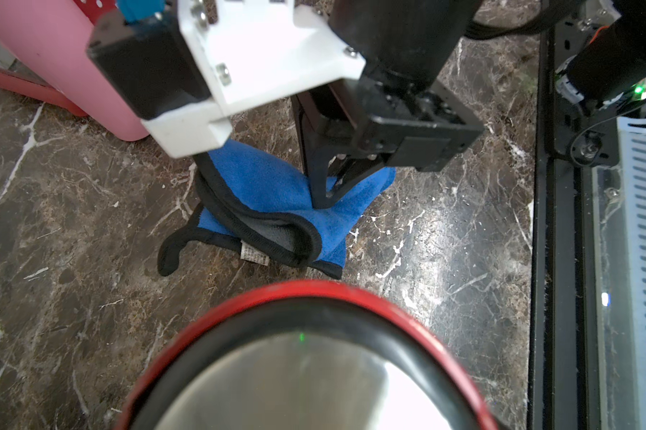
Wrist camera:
How far to the side of the end effector does the black-hemmed blue cloth at <264, 186> lie?
a. right 3 cm
b. left 3 cm
b
Is the gripper going to be short of the black-hemmed blue cloth at <264, 186> even after moving 22 cm in the direction it points?
a. Yes
b. No
b
wrist camera: gripper needs up or down to point at the black-hemmed blue cloth at <264, 186>?
a. up
b. down
a
